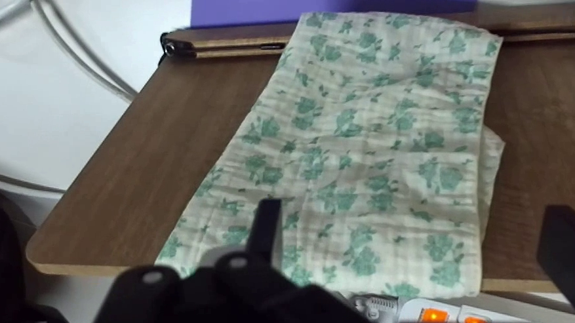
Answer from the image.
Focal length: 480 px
> what depth is the surface at [532, 158] at
Report lengths in mm. Use a full sentence.
The range from the camera to the surface at [532, 158] is 279 millimetres.
> From the camera, how far is the surface at [448, 306] in mm? Tell me briefly.
The scene depth at the surface at [448, 306] is 462 millimetres.
> Tell me the distance from the camera to the surface at [48, 77]. Report lengths in mm. Use a full sentence.
The surface at [48, 77] appears at a camera distance of 543 millimetres.
> quick q: the surface at [360, 226] farther from cam than the surface at [251, 304]? Write 1 for yes and 0 for no.
1
> Work out how far the surface at [259, 280] is from the camera's viewpoint. Report lengths in mm. Use a full sentence.
Relative to the camera, the surface at [259, 280] sits at a depth of 109 millimetres.
